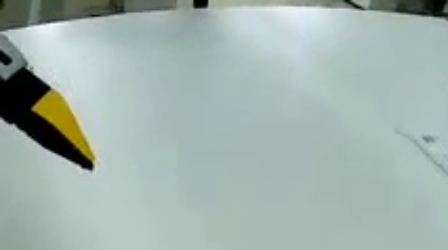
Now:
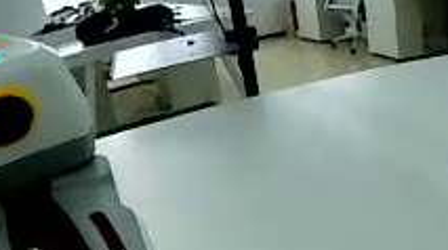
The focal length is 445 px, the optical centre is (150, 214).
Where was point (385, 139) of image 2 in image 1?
[331, 83]
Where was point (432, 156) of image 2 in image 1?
[378, 113]
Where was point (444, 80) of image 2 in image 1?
[410, 40]
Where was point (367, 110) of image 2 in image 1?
[318, 48]
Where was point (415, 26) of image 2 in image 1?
out of view
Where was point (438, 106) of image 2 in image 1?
[398, 63]
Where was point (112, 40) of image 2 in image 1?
out of view
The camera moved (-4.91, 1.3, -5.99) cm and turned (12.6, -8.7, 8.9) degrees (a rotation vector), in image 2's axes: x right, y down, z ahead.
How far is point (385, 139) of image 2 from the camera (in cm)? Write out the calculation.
In image 1: (331, 83)
Lens distortion: too large to triangulate
Depth ≈ 61.8 cm
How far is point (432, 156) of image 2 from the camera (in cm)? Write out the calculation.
In image 1: (378, 113)
Lens distortion: too large to triangulate
Depth ≈ 54.8 cm
